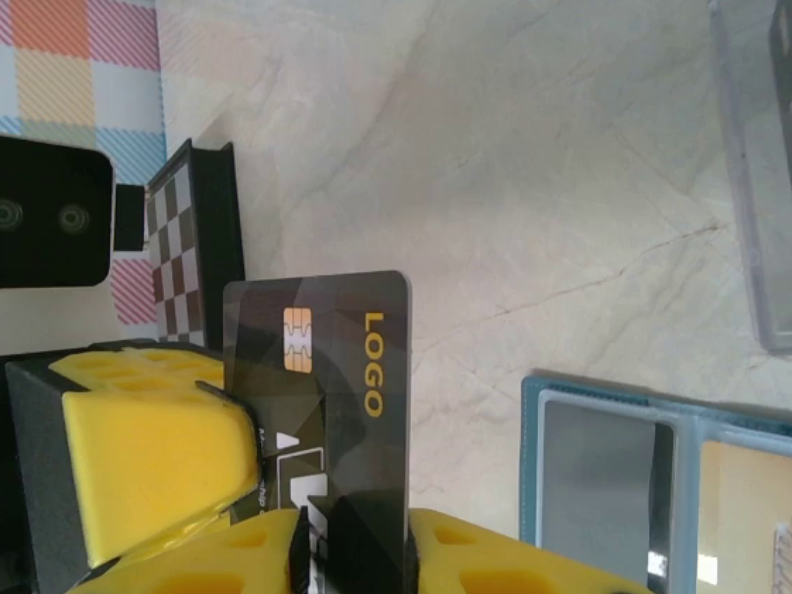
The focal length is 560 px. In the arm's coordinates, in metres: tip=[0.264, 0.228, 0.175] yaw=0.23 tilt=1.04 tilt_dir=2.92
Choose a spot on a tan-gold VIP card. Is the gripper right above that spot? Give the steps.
Tan-gold VIP card: pixel (747, 587)
Going straight down, the gripper lands at: (349, 537)
Gap right in the picture ≈ 0.000 m
Gap up in the picture ≈ -0.058 m
Picture right, in the arm's axes = (cos(yaw), sin(yaw)) = (cos(0.23), sin(0.23)) = (0.974, 0.228)
Picture up, in the arm's axes = (-sin(yaw), cos(yaw)) = (-0.228, 0.974)
Move = gap right × picture right + gap up × picture up = 0.000 × (0.974, 0.228) + (-0.058) × (-0.228, 0.974) = (0.013, -0.056) m
Goal = tip + move = (0.264, 0.228) + (0.013, -0.056) = (0.277, 0.172) m
Distance to move = √(0.013² + (-0.056)²) = 0.057 m
Lined up (within 0.02 m)? 0.057 ≥ 0.02, so no
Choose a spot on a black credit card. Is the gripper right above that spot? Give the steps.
Black credit card: pixel (316, 360)
Going straight down, the gripper lands at: (349, 537)
Gap right in the picture ≈ -0.005 m
Gap up in the picture ≈ 0.030 m
Picture right, in the arm's axes = (cos(yaw), sin(yaw)) = (cos(0.23), sin(0.23)) = (0.974, 0.228)
Picture up, in the arm's axes = (-sin(yaw), cos(yaw)) = (-0.228, 0.974)
Move = gap right × picture right + gap up × picture up = -0.005 × (0.974, 0.228) + 0.030 × (-0.228, 0.974) = (-0.012, 0.028) m
Goal = tip + move = (0.264, 0.228) + (-0.012, 0.028) = (0.252, 0.256) m
Distance to move = √((-0.012)² + 0.028²) = 0.030 m
Lined up (within 0.02 m)? 0.030 ≥ 0.02, so no
